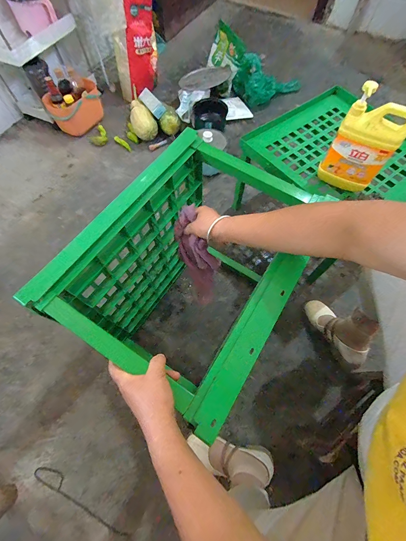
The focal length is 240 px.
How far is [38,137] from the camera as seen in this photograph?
4.296ft

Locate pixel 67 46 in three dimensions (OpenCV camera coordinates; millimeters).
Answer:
(-731, -1210, 1316)

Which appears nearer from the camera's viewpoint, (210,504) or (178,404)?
(210,504)

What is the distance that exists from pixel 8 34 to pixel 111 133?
20.75 inches

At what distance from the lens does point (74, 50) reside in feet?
4.382

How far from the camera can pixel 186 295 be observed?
92.0 centimetres

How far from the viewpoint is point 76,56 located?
1361mm

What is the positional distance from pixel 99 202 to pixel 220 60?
103.1cm

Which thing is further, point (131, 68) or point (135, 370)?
point (131, 68)

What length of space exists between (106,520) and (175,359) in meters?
0.450

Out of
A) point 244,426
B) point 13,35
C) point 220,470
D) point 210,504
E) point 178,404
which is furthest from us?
point 13,35

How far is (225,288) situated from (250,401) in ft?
1.295

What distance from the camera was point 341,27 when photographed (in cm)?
178.5

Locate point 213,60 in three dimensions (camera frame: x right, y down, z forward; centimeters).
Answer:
(5.8, -118.4, 137.3)

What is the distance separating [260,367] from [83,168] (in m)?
1.216

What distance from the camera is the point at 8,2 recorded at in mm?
1036

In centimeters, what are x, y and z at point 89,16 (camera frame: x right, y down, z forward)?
(-54.6, -122.3, 117.3)

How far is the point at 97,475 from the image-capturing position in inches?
27.91

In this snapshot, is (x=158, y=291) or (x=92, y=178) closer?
(x=158, y=291)

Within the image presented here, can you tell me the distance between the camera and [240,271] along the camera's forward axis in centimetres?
92.6

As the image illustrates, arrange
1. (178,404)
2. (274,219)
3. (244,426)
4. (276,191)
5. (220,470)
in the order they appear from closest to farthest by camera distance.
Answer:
(178,404), (274,219), (276,191), (220,470), (244,426)

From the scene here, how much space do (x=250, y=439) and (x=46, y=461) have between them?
0.616m

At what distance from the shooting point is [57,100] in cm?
120.4
